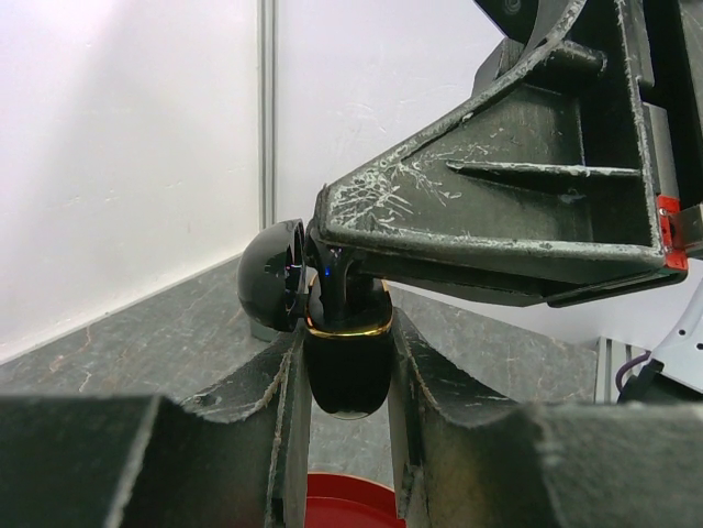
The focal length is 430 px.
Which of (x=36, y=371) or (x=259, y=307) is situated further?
(x=36, y=371)

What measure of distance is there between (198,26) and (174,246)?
1.266 ft

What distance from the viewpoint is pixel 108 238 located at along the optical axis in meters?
0.685

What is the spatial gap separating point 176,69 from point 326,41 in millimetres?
278

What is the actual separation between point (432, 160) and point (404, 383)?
0.176ft

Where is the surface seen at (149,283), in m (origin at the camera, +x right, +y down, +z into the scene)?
(-0.375, 0.032, 0.772)

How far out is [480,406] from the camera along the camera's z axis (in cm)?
7.2

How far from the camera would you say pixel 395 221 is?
0.098 metres

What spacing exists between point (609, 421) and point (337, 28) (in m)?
0.877

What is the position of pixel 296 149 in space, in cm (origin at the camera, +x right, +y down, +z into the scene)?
(-13.1, -24.8, 91.6)

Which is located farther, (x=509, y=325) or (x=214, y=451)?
(x=509, y=325)

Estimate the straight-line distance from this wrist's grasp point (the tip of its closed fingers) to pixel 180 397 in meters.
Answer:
0.470

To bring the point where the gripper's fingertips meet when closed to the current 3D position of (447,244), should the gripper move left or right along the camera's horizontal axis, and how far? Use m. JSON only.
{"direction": "right", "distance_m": 0.022}

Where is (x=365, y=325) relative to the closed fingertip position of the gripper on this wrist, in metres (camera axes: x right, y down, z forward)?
(0.004, -0.003, -0.039)

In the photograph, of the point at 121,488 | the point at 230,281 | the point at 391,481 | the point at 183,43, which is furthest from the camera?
the point at 230,281

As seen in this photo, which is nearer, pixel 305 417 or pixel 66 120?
pixel 305 417

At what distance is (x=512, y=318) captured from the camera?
31.09 inches

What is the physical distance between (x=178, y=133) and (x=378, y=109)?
36.1 cm

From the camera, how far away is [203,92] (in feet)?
2.519

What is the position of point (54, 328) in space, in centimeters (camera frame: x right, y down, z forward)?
(-45.4, 9.4, 63.6)

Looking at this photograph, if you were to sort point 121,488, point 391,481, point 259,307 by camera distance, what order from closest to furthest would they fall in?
point 121,488, point 259,307, point 391,481

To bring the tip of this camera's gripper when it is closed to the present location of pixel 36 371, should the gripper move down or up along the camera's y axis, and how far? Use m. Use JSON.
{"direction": "down", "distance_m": 0.120}

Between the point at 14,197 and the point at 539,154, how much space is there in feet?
2.192

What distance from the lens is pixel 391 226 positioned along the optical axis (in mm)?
98

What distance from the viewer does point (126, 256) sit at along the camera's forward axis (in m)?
0.723

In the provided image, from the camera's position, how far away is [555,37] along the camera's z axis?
116 millimetres

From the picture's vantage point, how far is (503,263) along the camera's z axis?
104mm
